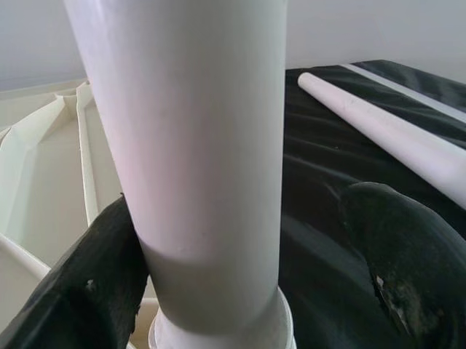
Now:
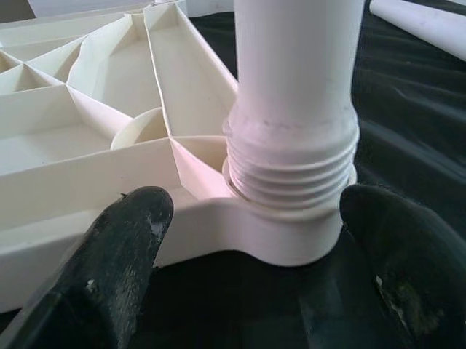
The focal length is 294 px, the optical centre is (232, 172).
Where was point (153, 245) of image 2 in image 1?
on the gripper
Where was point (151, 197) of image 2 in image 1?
on the gripper
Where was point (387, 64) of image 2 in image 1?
[318, 150]
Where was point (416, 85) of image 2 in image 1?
[345, 176]
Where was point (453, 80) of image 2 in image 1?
[374, 169]
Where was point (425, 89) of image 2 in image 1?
[353, 181]
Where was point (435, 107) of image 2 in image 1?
hidden
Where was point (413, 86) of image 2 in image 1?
[342, 178]
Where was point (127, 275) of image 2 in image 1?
on the gripper
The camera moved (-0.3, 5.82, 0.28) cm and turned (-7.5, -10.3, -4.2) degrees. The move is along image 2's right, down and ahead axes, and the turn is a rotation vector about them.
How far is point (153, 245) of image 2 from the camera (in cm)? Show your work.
In image 1: it moves with the camera, so can't triangulate
Depth ≈ 8.1 cm
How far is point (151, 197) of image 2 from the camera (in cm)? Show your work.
In image 1: it moves with the camera, so can't triangulate
Depth ≈ 8.5 cm
